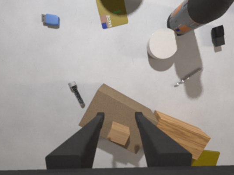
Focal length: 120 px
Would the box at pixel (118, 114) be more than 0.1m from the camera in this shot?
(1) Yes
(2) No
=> 1
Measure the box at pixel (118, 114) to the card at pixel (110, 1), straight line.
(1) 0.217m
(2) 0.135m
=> 1
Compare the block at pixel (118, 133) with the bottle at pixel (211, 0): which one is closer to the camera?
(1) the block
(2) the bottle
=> 2
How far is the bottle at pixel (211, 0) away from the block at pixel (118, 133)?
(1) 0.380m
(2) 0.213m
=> 2
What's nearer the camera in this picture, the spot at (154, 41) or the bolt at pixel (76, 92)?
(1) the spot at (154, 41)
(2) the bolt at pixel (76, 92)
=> 1
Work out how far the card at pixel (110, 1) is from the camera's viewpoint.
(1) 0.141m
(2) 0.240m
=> 2
